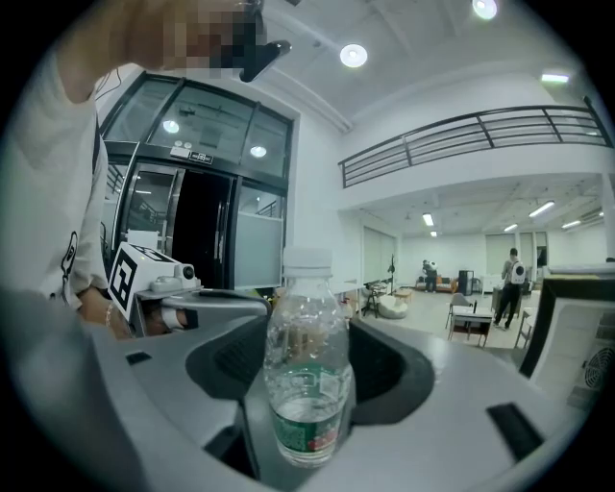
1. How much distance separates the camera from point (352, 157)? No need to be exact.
10 feet.
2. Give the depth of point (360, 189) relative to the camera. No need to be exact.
9 feet.
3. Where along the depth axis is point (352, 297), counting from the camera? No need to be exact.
9 feet.
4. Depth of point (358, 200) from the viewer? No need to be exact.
9 feet.
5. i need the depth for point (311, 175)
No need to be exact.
9 feet.
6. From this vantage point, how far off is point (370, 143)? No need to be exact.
9 feet.
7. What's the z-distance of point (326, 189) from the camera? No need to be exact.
10 feet.
